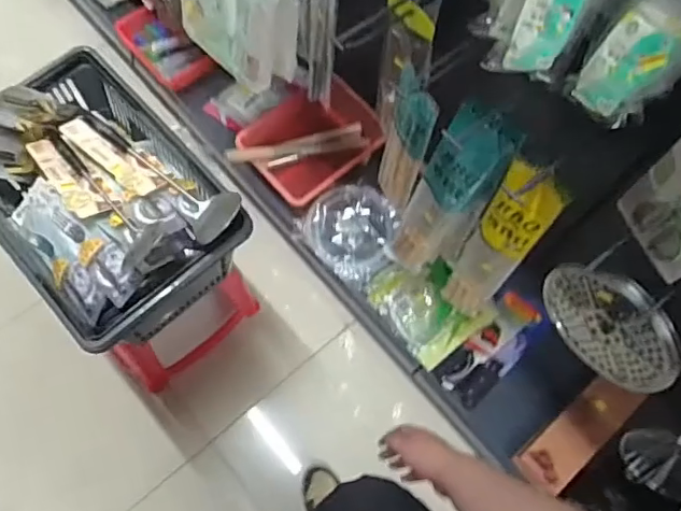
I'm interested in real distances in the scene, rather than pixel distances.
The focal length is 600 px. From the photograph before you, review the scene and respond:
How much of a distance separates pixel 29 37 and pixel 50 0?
152 millimetres

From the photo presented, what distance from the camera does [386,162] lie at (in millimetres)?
1090

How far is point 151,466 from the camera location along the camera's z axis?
61.21 inches

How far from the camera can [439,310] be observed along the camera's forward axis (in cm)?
136.3

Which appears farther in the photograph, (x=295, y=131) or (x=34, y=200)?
(x=295, y=131)

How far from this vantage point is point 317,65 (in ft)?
3.779

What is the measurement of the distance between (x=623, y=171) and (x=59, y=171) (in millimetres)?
926

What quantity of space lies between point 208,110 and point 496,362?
97.8 cm

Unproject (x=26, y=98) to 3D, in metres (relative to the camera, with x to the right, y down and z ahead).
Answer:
(-0.502, -0.250, 0.941)

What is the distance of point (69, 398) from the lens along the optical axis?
1.553 metres

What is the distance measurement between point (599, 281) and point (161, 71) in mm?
1259

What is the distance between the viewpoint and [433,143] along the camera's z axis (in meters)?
0.924

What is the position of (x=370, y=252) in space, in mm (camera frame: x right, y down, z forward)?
(71, -7, 1457)

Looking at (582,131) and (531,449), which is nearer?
(582,131)

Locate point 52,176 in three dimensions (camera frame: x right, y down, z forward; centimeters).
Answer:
(-46.7, -12.7, 95.1)

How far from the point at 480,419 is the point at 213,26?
38.82 inches

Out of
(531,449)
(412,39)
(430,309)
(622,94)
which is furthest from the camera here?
(430,309)

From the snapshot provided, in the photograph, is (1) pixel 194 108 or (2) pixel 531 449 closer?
(2) pixel 531 449

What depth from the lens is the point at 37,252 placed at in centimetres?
93.0

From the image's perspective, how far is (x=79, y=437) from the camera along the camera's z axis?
1553 mm

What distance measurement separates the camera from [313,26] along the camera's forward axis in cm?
108.5

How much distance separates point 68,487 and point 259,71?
3.884 feet

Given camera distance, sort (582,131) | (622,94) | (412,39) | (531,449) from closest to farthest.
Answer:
(622,94) < (412,39) < (582,131) < (531,449)
